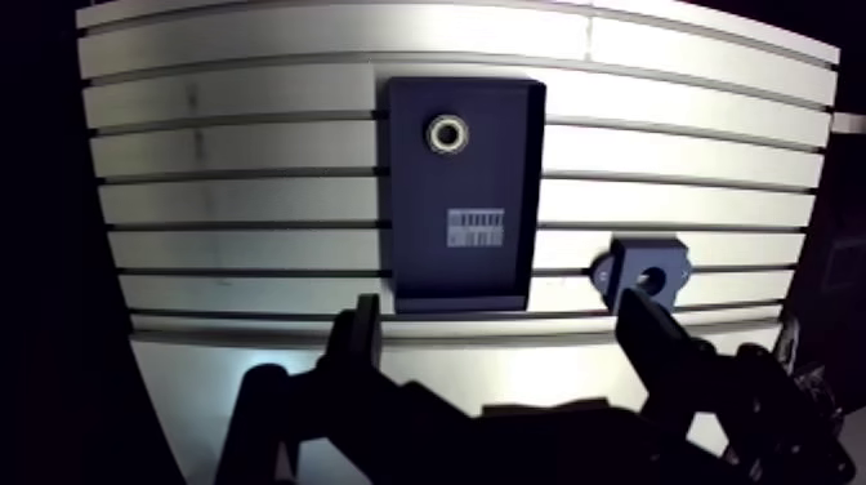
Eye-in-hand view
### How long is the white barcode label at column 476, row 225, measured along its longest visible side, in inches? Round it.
2 in

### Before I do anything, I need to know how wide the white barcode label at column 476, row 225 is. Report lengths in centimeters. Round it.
4 cm

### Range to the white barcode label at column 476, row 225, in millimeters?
444 mm

